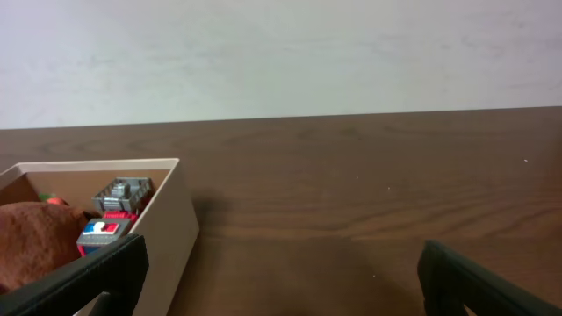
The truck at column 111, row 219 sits 25.9 cm from the camera.
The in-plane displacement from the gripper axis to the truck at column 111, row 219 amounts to 15.4 cm left and 8.8 cm down.
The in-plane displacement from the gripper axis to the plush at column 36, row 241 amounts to 20.5 cm left and 9.3 cm down.
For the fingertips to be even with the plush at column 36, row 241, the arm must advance 11.3 cm.
